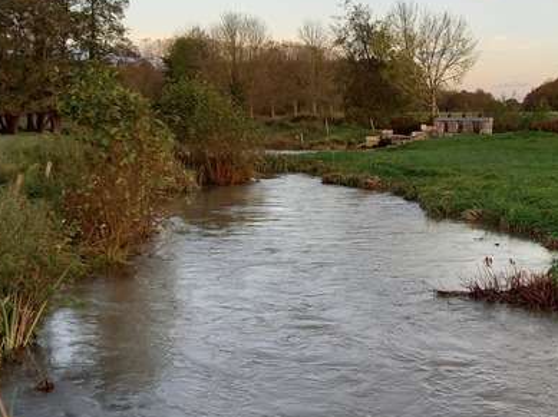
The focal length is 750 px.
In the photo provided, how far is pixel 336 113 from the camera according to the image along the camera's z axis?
6275cm

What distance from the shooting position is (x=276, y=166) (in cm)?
3490

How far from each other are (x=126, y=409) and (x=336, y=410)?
6.54ft

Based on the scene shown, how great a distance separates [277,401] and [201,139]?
70.4ft

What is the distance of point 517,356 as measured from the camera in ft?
27.3

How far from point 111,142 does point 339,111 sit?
51154 mm

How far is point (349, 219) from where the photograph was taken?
19363 millimetres

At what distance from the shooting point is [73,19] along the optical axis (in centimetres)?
4465

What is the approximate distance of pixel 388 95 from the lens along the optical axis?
176 feet

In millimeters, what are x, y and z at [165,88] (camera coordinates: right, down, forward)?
(-4306, -4612, 29741)

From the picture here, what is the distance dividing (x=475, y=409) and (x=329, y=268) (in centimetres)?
658

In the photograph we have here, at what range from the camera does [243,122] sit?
2934cm

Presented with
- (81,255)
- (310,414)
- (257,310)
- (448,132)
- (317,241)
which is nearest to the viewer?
(310,414)

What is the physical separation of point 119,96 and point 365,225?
7160 mm

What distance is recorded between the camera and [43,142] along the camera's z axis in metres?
17.4

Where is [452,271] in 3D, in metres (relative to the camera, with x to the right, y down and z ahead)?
(2.98, 1.08, 12.63)

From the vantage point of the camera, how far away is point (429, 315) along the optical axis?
9.99 metres

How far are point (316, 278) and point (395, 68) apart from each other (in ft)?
141

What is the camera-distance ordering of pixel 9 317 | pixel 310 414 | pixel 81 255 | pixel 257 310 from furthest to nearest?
pixel 81 255 → pixel 257 310 → pixel 9 317 → pixel 310 414

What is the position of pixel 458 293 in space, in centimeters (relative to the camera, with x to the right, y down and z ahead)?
(268, 127, 1099)

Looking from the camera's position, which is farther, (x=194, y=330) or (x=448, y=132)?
(x=448, y=132)

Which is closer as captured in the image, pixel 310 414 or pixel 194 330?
pixel 310 414
